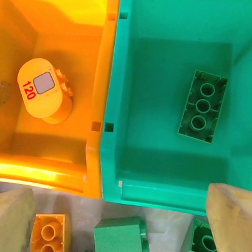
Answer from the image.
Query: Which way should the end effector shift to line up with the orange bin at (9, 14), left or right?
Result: left
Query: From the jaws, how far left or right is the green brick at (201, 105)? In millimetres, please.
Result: 78 millimetres right
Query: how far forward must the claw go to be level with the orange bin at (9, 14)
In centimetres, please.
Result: 17.7 centimetres
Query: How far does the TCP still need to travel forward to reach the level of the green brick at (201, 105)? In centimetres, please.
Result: 13.5 centimetres
